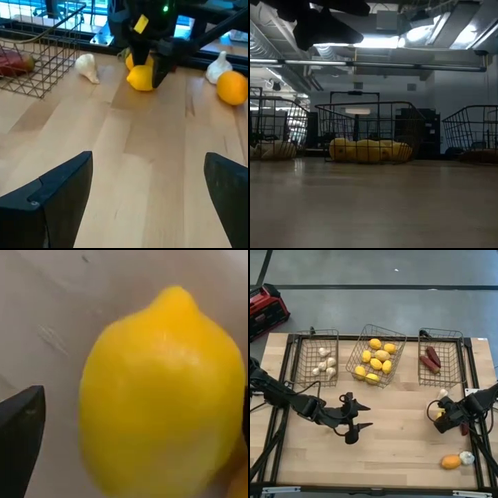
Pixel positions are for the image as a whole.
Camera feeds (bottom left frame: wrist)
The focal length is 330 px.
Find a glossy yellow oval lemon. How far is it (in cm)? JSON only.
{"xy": [164, 400], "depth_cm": 9.0}
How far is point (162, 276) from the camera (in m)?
0.115
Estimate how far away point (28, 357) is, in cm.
13.1
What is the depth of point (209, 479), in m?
0.100
